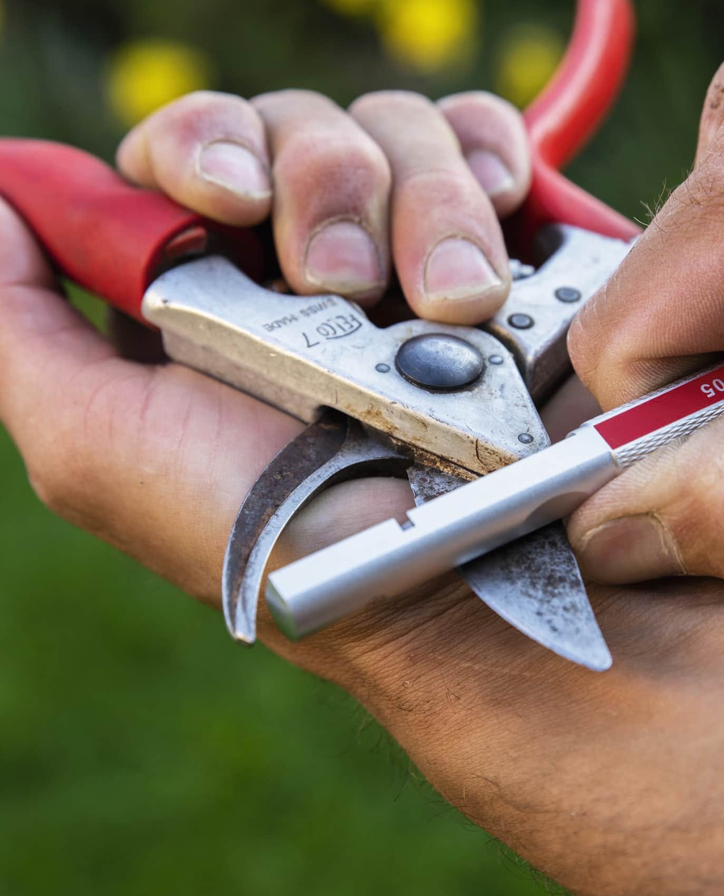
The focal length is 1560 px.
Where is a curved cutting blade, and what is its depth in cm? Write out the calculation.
Location: (287, 498)
Edge pixels: (224, 615), (356, 423)
Size in pixels = √((356 − 224)² + (615 − 423)²) = 233 px
Real size ≈ 4.1 cm
Distance from the camera = focal length × real size ÷ size in pixels = 1560 × 4.1 ÷ 233 = 27.5 cm
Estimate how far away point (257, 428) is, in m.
0.31
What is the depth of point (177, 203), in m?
0.34
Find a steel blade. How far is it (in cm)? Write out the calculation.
Location: (529, 582)
Edge pixels: (413, 466), (610, 663)
Size in pixels = √((610 − 413)² + (663 − 466)²) = 279 px
Real size ≈ 4.5 cm
Distance from the camera = focal length × real size ÷ size in pixels = 1560 × 4.5 ÷ 279 = 25.2 cm
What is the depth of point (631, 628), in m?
0.27
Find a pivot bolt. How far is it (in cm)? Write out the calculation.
Location: (439, 361)
Edge pixels: (395, 358), (484, 366)
Size in pixels = √((484 − 395)² + (366 − 358)²) = 89 px
Real size ≈ 1.7 cm
Distance from the camera = focal length × real size ÷ size in pixels = 1560 × 1.7 ÷ 89 = 29.8 cm
